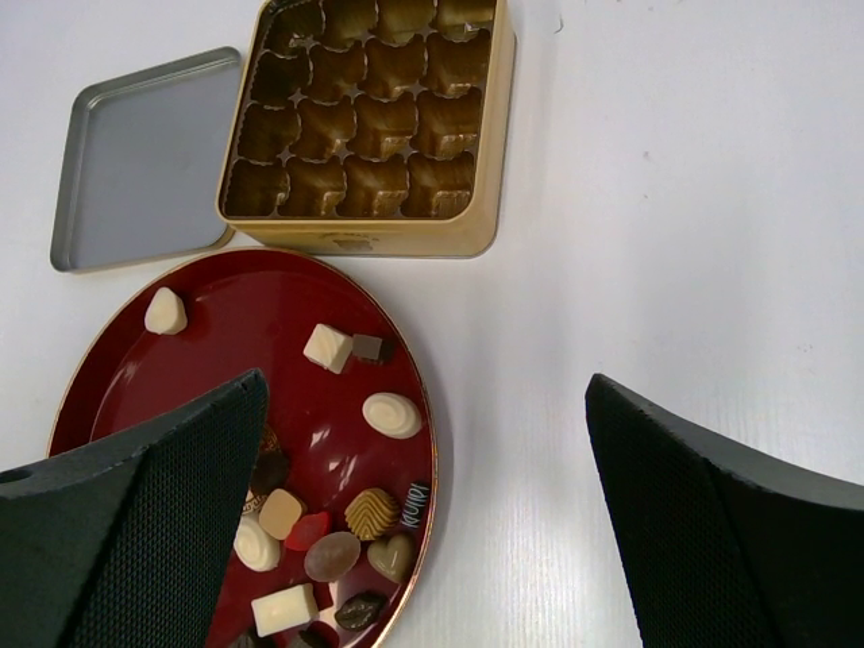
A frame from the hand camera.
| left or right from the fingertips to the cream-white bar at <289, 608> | Left |
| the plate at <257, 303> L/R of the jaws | Left |
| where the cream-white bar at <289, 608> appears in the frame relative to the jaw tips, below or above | Below |
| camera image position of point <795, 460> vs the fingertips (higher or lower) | Lower |
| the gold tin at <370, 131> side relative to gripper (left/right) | Left |
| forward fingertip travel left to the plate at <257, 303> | 0.179 m |
